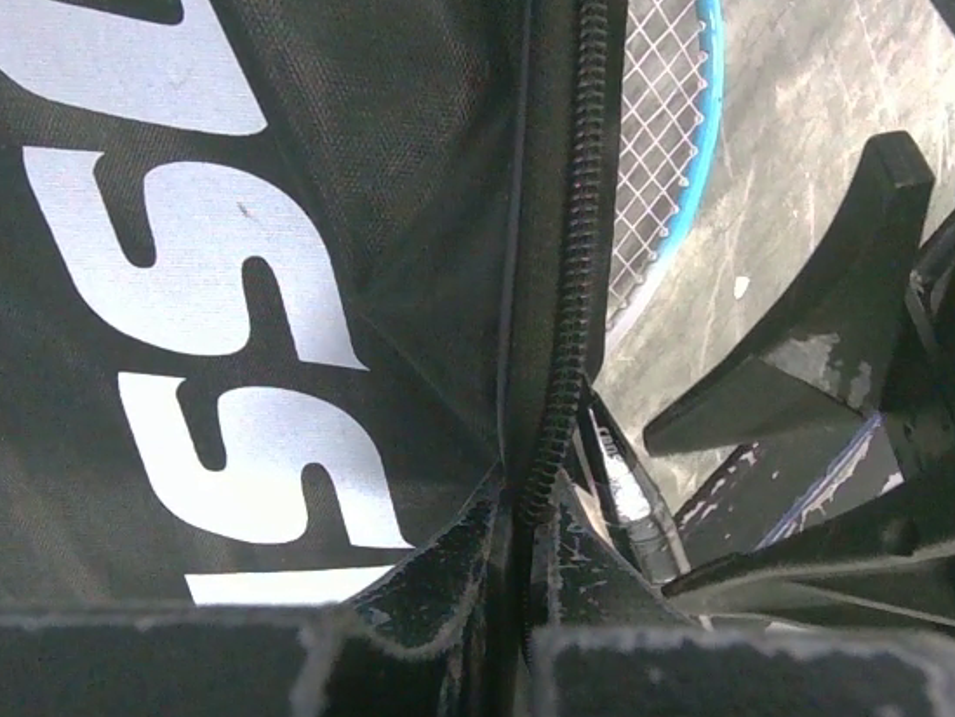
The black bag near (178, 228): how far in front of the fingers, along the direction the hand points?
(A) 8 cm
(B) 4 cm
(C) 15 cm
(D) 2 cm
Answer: (A) 8 cm
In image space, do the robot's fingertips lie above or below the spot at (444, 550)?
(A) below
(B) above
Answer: (B) above
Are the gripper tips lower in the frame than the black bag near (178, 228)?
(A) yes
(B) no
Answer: (A) yes
